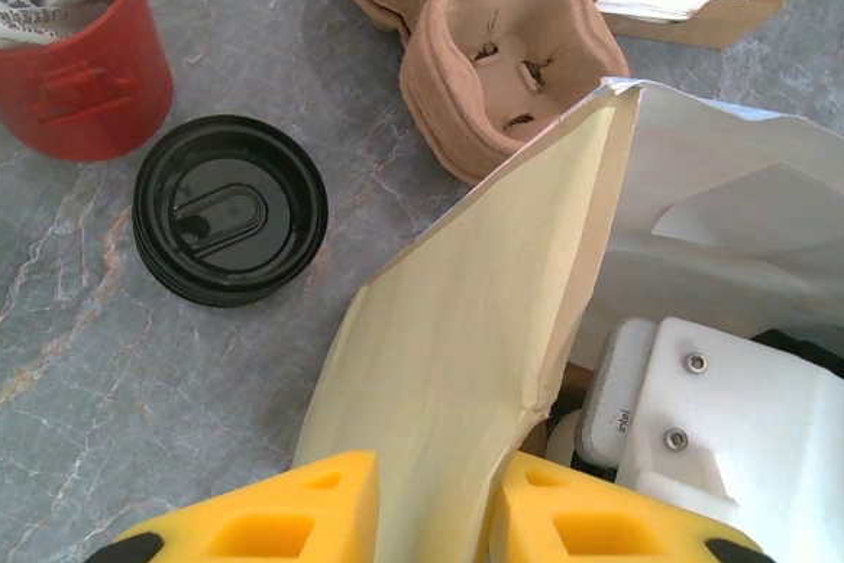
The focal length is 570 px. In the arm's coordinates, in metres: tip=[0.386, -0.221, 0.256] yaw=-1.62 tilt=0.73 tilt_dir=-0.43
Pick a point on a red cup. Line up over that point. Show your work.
Red cup: pixel (70, 77)
Where the gripper would land: (431, 475)
Gap right in the picture: about -0.106 m
Gap up in the picture: about 0.138 m
Picture right, in the arm's axes = (cos(yaw), sin(yaw)) = (cos(-1.62), sin(-1.62)) = (-0.049, -0.999)
Picture up, in the arm's axes = (-sin(yaw), cos(yaw)) = (0.999, -0.049)
Move = gap right * picture right + gap up * picture up = -0.106 * (-0.049, -0.999) + 0.138 * (0.999, -0.049) = (0.143, 0.099) m
Target = tip + move = (0.386, -0.221) + (0.143, 0.099) = (0.529, -0.122) m
Length of the move = sqrt(0.143^2 + 0.099^2) = 0.174 m
Lined up to begin with (within 0.02 m)? 0.174 >= 0.02, so no
